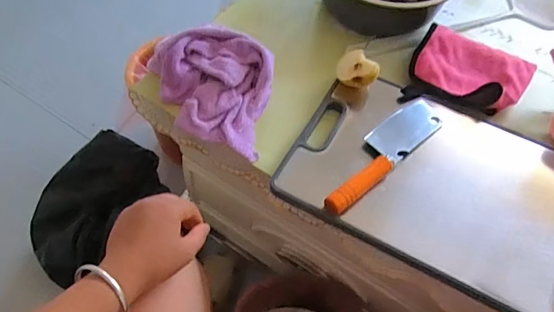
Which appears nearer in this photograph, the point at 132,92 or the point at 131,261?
the point at 131,261

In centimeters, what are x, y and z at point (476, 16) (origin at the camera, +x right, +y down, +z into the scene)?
(34.5, -24.2, 72.3)

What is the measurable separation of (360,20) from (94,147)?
1.871 ft

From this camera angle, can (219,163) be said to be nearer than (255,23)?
Yes

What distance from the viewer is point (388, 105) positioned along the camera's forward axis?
1.953 ft

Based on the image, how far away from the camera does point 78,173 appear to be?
32.72 inches

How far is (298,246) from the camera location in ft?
2.297

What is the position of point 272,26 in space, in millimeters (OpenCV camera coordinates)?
(-8, -215, 678)

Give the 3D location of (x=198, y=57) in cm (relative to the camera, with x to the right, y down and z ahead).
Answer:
(-11.2, -14.0, 57.2)

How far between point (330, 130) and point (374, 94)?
108 mm

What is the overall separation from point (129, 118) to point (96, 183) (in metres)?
0.189

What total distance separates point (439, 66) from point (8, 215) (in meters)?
1.130

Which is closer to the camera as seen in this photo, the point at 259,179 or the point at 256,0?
the point at 259,179

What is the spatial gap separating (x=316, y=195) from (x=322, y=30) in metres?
0.318

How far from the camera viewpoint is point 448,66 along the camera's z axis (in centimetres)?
59.6

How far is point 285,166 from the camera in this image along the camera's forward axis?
1.643 feet

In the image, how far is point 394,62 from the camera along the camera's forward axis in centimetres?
61.6

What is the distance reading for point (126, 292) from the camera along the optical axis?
0.371 m

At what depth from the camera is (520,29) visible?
70.6cm

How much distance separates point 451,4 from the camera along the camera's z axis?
734 mm

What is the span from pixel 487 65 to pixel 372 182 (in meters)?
0.284

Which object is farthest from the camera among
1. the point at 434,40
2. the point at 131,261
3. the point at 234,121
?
the point at 434,40

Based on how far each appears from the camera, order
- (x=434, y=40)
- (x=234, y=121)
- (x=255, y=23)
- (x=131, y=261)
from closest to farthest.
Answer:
1. (x=131, y=261)
2. (x=234, y=121)
3. (x=434, y=40)
4. (x=255, y=23)
